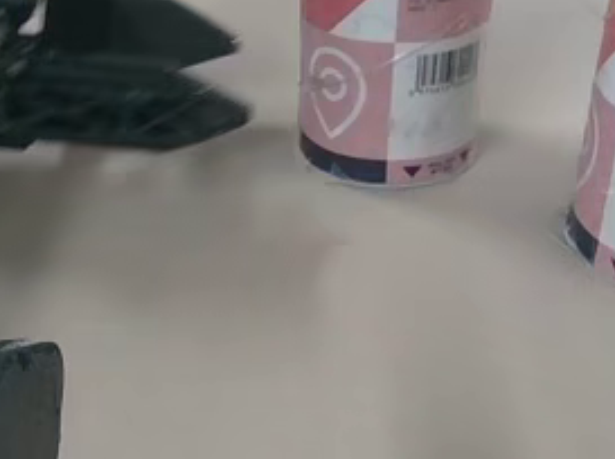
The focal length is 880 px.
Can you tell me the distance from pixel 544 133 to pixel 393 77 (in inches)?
3.04

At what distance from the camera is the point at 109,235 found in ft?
0.892

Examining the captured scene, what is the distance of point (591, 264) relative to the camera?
0.263 m

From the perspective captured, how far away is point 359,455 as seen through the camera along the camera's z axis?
0.202m

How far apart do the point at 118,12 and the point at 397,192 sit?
0.125 m

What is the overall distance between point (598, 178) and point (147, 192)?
0.461 ft

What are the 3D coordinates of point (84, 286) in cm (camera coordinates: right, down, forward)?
(-6.4, 1.7, 25.1)

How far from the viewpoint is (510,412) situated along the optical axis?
212 mm

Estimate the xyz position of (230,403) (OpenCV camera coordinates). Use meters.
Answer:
(-0.019, 0.043, 0.215)

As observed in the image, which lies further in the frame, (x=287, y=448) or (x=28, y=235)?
(x=28, y=235)

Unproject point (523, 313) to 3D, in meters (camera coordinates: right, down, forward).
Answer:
(0.059, 0.023, 0.243)

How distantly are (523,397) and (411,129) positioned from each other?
10.9cm

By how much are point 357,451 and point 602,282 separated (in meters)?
0.098

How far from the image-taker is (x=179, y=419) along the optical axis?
21.0cm

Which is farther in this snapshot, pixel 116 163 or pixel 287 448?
pixel 116 163

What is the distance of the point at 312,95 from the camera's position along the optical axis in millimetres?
303

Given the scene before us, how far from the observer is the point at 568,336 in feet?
0.772

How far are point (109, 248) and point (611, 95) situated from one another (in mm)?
149

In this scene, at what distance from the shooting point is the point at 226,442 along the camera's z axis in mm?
204

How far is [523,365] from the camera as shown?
226 millimetres
